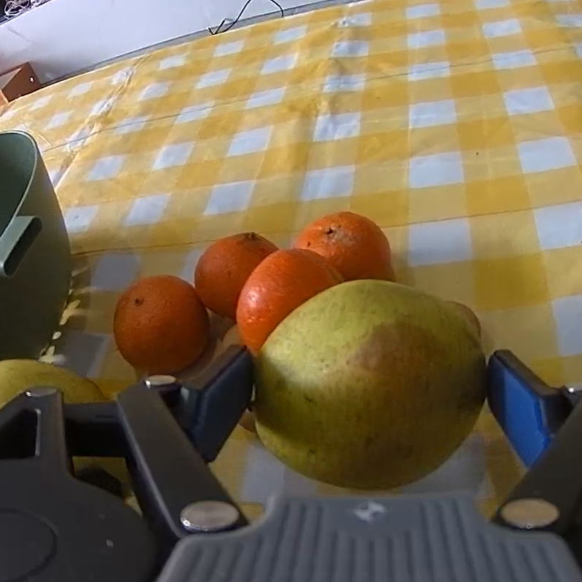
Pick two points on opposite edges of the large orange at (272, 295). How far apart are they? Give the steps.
Actual size ≈ 3.7 cm
Edge pixels: (237, 326), (319, 255)
Apparent size = √((319 - 237)² + (326 - 255)²) = 108 px
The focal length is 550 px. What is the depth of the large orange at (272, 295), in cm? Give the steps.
Distance from the camera = focal length · actual size / apparent size = 550 · 3.7 / 108 = 18.8 cm
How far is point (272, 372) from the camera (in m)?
0.13
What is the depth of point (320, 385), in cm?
11.9
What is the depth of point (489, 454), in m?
0.18
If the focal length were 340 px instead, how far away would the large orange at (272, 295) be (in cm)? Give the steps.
Distance from the camera = focal length · actual size / apparent size = 340 · 3.7 / 108 = 11.6 cm
